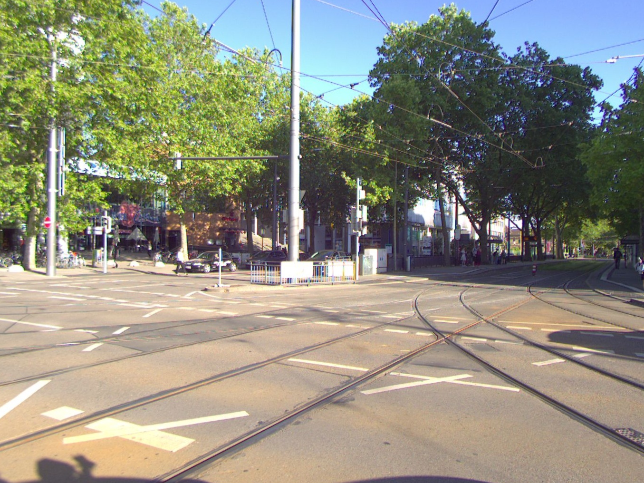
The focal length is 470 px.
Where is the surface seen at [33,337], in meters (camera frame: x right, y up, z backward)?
(-5.08, -1.63, -7.97)

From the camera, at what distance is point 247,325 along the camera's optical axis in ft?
31.3

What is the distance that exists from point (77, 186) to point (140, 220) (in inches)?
1435

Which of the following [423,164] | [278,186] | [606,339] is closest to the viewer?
[606,339]

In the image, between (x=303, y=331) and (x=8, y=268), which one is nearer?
(x=303, y=331)

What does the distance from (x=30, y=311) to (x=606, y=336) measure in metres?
12.8

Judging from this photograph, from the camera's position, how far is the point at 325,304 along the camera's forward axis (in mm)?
13873

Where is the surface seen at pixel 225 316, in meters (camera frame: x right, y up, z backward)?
(-2.24, -1.69, -10.80)

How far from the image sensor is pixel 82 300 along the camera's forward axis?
44.0 ft

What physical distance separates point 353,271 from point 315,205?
31.8 metres

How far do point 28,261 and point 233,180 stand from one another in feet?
52.1

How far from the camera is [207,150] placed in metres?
32.6

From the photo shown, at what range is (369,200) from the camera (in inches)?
1075

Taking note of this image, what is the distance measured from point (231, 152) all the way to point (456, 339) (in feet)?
93.3

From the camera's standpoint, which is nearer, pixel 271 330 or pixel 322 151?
pixel 271 330

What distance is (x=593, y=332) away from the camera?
9.66 meters

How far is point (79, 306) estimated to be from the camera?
1230 centimetres

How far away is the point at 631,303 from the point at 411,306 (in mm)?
7254

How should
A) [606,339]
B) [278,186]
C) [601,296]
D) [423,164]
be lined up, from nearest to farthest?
[606,339], [601,296], [423,164], [278,186]

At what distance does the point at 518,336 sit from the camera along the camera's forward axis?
29.5ft

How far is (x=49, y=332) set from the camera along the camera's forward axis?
8.56 m

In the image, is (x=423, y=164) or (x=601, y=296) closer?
(x=601, y=296)

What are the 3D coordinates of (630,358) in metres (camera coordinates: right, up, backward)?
(4.62, -1.68, -7.28)
